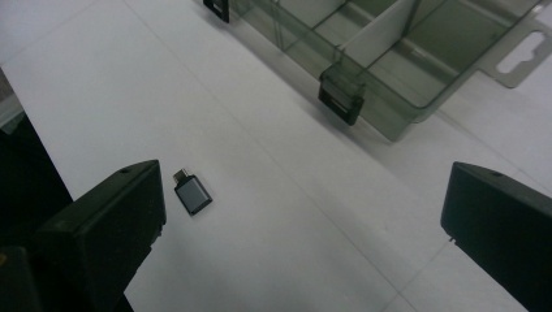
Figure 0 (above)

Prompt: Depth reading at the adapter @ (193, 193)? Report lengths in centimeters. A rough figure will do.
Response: 16

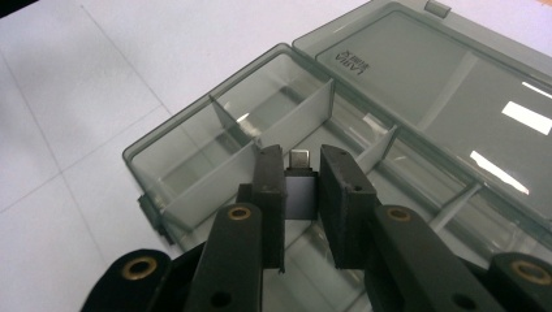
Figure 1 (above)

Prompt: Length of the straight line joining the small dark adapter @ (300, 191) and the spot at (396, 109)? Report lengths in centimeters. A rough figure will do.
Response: 14

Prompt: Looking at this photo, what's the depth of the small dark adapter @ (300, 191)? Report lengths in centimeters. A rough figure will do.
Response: 9

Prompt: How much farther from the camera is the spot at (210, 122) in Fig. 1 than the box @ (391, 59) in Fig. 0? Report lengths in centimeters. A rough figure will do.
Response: 4

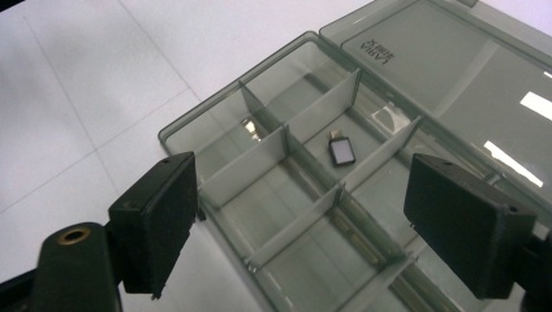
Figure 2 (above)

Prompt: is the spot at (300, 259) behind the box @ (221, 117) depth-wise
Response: no

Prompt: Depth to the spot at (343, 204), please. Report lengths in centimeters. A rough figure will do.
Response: 17

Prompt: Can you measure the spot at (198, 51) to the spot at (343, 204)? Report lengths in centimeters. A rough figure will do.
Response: 19

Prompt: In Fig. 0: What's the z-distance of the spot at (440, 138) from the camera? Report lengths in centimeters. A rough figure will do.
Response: 16

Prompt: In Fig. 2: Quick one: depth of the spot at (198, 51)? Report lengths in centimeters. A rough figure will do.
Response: 26

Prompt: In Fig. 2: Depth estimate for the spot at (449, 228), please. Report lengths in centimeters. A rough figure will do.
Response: 8

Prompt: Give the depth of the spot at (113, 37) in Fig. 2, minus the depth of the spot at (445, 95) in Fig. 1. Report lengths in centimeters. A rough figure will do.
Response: 8

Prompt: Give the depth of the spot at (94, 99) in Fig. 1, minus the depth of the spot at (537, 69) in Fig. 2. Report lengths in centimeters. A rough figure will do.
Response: 4

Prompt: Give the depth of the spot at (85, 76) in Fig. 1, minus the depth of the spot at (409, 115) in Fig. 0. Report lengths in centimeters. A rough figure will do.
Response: 14

